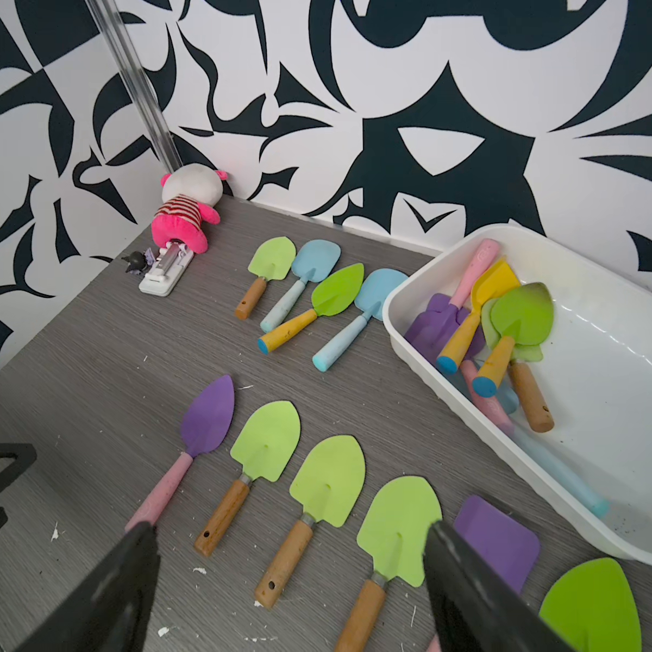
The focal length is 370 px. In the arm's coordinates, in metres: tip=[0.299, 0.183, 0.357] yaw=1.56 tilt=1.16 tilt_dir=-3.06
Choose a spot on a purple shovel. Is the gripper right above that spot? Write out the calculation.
Purple shovel: pixel (506, 544)
Spot straight below the gripper: (369, 618)
Offset right in the image ~ 0.134 m
Offset up in the image ~ 0.052 m
Image right, in the arm's axes = (cos(yaw), sin(yaw)) = (cos(1.56), sin(1.56)) = (0.011, 1.000)
Image up, in the arm's axes = (-sin(yaw), cos(yaw)) = (-1.000, 0.011)
Move = offset right * image right + offset up * image up = 0.134 * (0.011, 1.000) + 0.052 * (-1.000, 0.011) = (-0.051, 0.135) m
Goal = tip + move = (0.299, 0.183) + (-0.051, 0.135) = (0.248, 0.318) m
Distance to move = sqrt((-0.051)**2 + 0.135**2) = 0.144 m
Lined up (within 0.02 m)? 0.144 >= 0.02, so no
